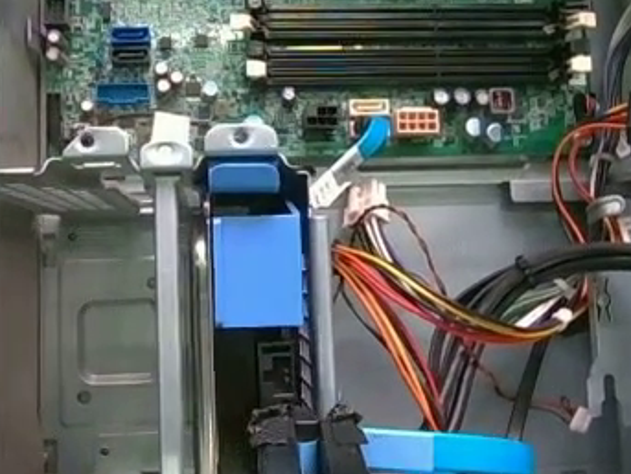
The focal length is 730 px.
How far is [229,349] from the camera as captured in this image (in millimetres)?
177

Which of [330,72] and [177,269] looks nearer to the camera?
[177,269]

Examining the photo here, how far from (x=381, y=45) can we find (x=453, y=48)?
0.107ft

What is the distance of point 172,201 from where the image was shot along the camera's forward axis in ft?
0.58

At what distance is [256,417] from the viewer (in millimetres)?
175

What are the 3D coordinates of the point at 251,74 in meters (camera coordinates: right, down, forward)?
(-0.027, -0.069, 0.303)

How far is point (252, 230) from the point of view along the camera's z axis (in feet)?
0.57

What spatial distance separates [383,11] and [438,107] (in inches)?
1.96

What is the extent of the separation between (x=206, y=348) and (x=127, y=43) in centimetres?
18.0

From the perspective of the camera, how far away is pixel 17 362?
26.5cm

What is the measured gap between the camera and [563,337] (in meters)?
0.34

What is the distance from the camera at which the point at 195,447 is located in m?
0.18

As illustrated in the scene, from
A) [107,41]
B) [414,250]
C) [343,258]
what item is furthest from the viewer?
[414,250]

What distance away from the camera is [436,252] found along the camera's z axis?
0.34 metres

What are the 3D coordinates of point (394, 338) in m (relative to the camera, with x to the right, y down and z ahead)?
(0.027, 0.035, 0.262)

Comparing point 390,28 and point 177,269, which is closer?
point 177,269

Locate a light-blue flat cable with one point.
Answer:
(451,454)

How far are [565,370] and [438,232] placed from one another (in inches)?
3.40
